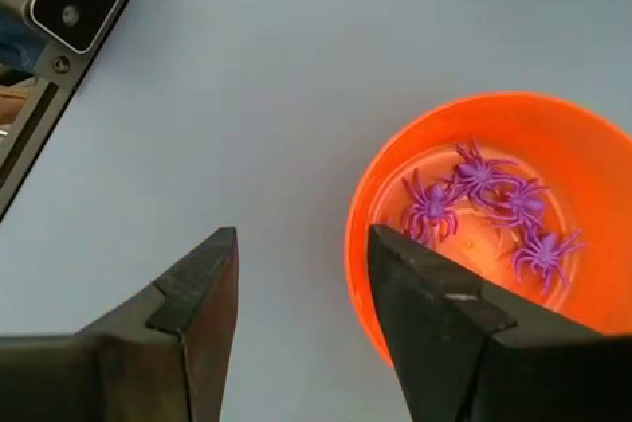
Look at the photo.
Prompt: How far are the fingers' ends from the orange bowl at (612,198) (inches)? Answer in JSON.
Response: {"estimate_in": 5.6}

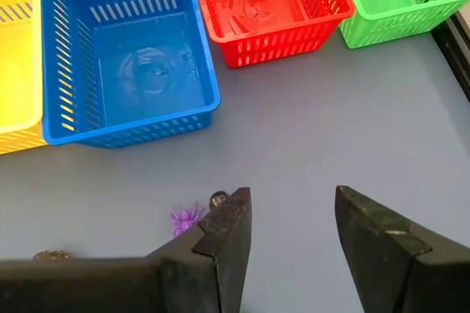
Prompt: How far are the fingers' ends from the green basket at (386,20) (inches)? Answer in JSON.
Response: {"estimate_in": 7.6}

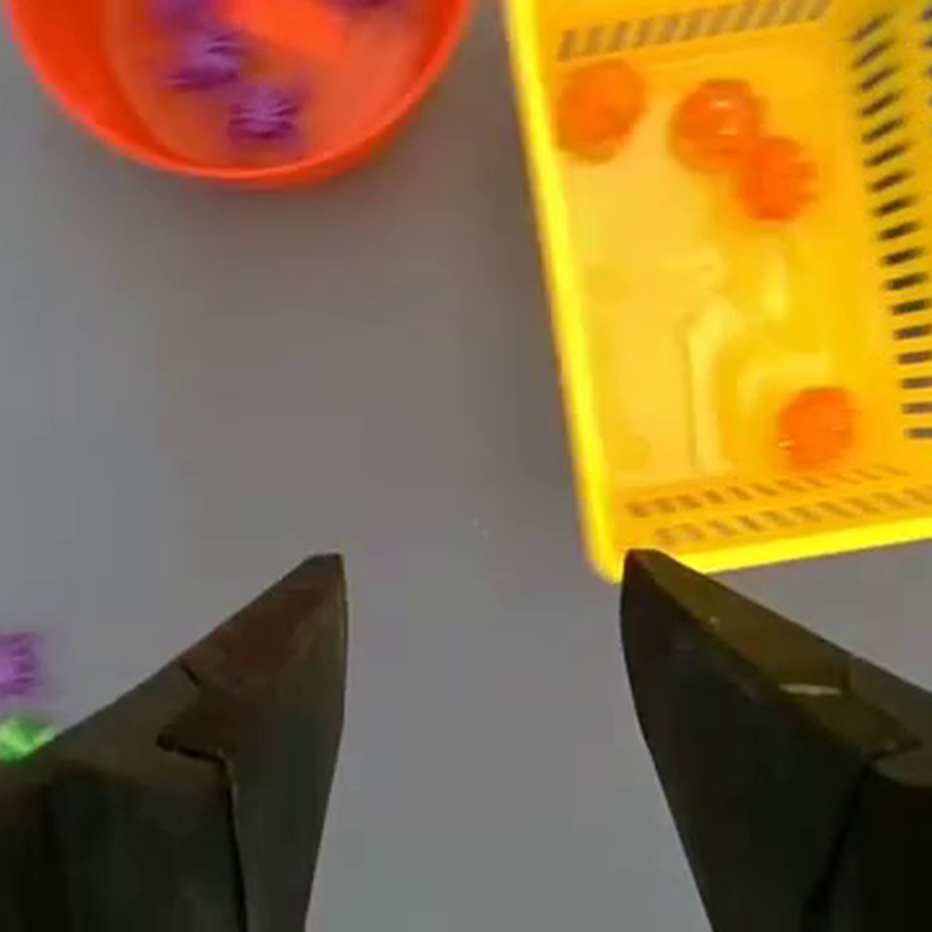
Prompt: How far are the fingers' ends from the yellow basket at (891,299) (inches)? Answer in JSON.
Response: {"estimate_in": 7.4}

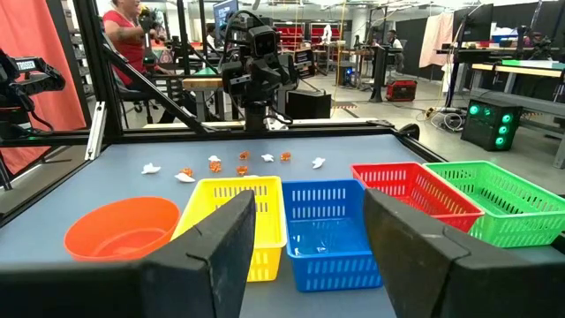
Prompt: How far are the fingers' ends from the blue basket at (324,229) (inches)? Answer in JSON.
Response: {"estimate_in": 11.3}

